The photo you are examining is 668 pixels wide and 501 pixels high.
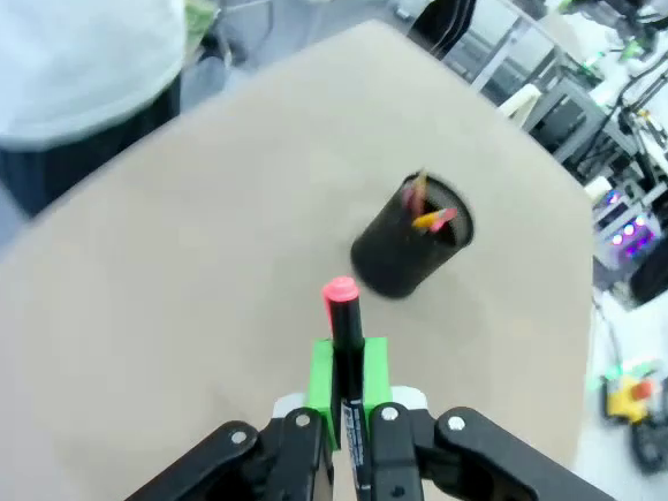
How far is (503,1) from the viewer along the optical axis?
176.6cm

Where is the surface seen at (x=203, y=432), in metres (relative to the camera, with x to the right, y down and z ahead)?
(-0.099, 0.135, 0.282)

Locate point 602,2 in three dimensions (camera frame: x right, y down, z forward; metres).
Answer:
(0.326, -0.307, 0.371)

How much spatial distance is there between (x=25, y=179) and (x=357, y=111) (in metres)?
0.515

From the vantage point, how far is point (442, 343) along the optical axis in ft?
1.359

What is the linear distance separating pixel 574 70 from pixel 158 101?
7.791ft

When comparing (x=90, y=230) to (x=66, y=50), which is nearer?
(x=90, y=230)

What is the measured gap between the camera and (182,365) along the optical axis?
0.303 m

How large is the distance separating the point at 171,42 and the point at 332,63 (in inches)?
9.84

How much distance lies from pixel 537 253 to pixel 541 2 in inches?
76.23

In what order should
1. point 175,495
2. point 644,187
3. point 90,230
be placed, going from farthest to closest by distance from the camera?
point 644,187, point 90,230, point 175,495

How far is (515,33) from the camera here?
1879 millimetres

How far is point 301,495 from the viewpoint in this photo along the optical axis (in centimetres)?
8.0

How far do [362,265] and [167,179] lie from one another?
8.25 inches

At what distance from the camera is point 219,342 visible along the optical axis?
32.5cm

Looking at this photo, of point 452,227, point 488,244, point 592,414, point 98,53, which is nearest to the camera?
point 452,227

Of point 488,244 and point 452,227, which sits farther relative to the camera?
point 488,244

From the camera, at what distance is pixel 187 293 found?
0.336m

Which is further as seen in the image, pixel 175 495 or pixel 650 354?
pixel 650 354

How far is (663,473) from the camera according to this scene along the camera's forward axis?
2.002 feet

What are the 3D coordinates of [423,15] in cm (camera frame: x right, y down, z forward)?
(58.2, -157.2, 244.5)

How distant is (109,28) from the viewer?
0.409 metres

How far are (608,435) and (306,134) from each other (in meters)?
0.748
